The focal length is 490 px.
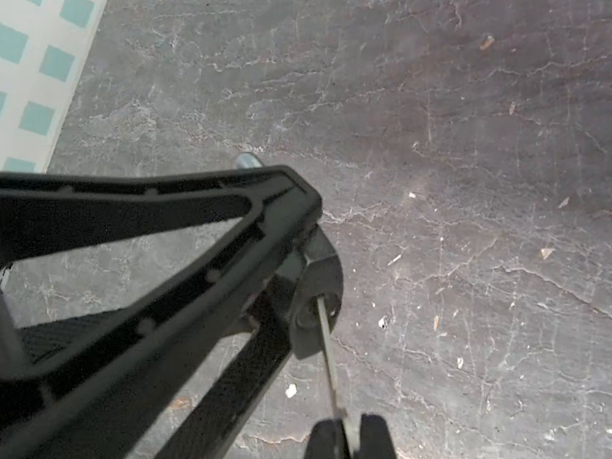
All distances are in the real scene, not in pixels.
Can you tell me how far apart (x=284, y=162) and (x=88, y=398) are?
272mm

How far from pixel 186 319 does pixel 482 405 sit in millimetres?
206

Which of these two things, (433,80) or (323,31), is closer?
(433,80)

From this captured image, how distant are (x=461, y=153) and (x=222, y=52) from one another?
0.212m

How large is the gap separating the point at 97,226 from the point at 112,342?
3.2 cm

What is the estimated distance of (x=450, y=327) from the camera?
0.257 m

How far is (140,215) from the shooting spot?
0.102 m

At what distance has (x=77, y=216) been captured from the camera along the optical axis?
0.099 metres

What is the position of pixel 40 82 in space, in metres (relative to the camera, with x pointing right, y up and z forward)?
(-0.283, 0.151, 0.547)

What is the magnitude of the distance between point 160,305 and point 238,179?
0.121 ft

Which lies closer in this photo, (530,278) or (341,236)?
(530,278)

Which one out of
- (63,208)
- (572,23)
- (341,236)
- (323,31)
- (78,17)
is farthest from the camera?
(78,17)

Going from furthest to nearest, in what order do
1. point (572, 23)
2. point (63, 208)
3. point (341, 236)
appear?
point (341, 236) > point (572, 23) > point (63, 208)

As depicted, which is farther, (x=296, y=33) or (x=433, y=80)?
(x=296, y=33)

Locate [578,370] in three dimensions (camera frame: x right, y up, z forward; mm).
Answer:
(125, -60, 221)

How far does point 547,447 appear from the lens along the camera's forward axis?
0.741 feet

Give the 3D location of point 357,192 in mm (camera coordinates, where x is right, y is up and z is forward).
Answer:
(32, 22, 297)

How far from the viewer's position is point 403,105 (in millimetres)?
284

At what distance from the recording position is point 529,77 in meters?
0.243

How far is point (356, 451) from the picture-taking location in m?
0.087

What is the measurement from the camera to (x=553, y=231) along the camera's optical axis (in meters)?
0.231

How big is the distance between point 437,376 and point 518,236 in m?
0.080

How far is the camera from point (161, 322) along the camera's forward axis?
3.30 inches
